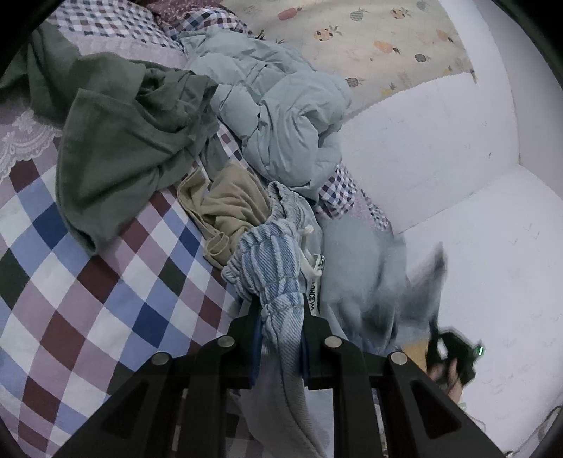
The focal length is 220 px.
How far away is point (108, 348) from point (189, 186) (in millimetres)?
192

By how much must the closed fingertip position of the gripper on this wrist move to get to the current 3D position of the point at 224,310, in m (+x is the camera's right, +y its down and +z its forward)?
(-0.052, 0.032, 0.073)

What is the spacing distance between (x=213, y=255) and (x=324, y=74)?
2.264ft

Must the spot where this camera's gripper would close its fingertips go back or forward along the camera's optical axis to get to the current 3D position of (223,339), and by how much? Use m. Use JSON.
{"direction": "back", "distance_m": 0.052}

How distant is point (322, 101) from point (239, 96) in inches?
8.41

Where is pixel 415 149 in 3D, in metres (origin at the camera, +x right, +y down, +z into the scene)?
(0.968, -0.656, 1.182)

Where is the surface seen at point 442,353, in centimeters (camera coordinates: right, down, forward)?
(25.9, 17.2, 23.0)

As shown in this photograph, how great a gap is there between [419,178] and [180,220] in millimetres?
1676

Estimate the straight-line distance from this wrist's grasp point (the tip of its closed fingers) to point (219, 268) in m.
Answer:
0.11

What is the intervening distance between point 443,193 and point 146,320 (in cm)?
198.1

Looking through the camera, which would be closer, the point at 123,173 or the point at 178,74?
the point at 123,173

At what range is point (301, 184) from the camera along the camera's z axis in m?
0.52

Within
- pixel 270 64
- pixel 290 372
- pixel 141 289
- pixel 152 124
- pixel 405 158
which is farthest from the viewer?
pixel 405 158

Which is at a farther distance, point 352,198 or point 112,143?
point 352,198

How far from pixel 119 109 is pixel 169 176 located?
0.10m

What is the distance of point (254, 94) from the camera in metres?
0.48

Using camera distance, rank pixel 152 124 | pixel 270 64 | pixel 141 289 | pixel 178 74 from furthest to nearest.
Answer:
pixel 270 64, pixel 178 74, pixel 152 124, pixel 141 289

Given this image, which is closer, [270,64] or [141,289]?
[141,289]

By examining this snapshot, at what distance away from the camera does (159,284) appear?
0.15 meters

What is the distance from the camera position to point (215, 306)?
0.640ft

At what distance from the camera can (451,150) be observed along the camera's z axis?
1.13m

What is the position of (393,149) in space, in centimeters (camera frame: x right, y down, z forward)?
(77.9, -63.4, 120.0)

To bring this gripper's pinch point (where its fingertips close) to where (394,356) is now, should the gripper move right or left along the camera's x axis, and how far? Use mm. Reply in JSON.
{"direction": "right", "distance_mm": 45}

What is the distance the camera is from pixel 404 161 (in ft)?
4.09

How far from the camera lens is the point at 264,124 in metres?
0.46

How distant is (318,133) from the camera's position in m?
0.56

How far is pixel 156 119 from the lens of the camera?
0.18 m
